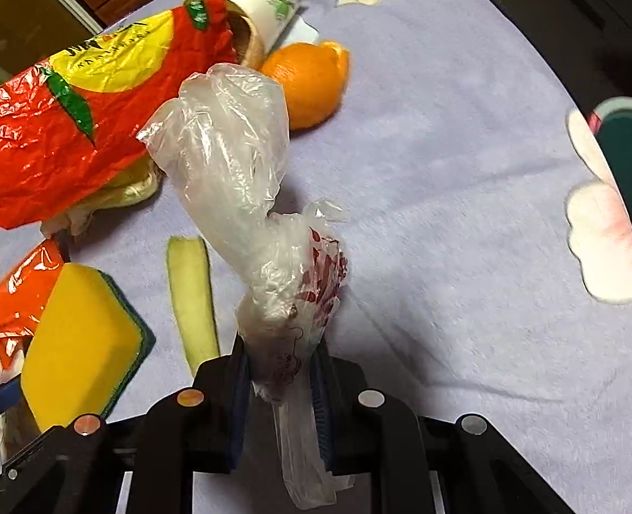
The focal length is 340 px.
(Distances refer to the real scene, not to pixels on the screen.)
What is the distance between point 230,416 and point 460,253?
12.2cm

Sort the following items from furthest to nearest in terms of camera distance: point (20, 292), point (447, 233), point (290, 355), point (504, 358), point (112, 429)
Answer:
point (20, 292) > point (447, 233) > point (504, 358) > point (290, 355) > point (112, 429)

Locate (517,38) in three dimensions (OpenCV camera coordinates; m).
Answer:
(0.148, -0.150, 0.171)

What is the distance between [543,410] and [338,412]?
114 mm

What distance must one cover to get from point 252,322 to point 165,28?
0.154 metres

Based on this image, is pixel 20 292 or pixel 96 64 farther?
pixel 20 292

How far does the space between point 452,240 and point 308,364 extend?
0.295 ft

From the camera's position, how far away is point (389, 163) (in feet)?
0.557

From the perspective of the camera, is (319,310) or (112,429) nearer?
(112,429)

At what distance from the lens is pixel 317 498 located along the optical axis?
0.095 metres

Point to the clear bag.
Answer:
[263,203]

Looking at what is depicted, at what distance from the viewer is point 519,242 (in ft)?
0.467

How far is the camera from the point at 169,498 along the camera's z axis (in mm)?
44

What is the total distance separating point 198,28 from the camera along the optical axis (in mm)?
147

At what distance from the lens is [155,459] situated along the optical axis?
0.052 m

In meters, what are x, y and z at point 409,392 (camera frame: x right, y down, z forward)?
(0.042, 0.059, 0.137)

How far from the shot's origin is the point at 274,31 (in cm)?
17.5

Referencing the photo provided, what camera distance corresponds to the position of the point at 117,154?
0.148 m
